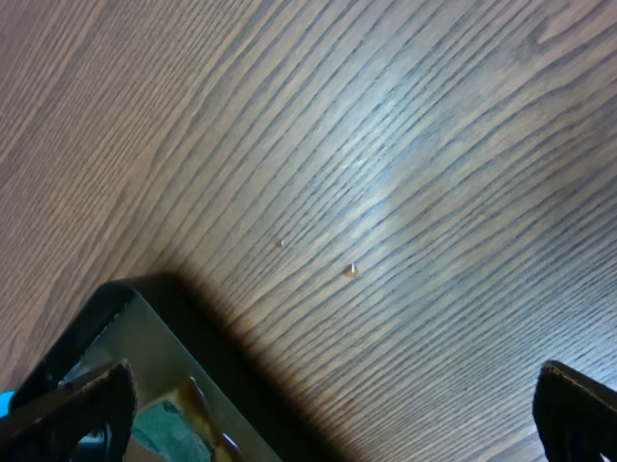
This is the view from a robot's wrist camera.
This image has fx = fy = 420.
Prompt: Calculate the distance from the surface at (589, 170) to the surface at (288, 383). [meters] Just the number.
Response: 0.217

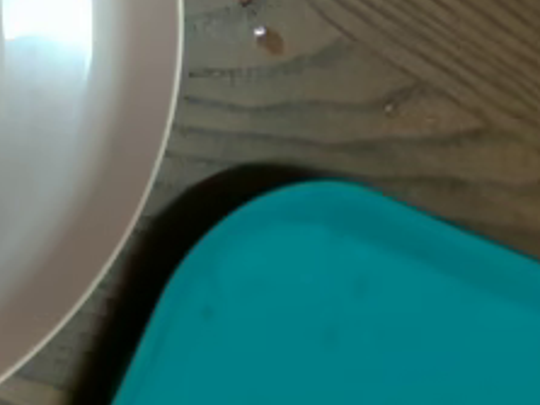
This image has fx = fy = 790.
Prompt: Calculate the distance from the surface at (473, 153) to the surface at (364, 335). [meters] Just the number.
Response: 0.070

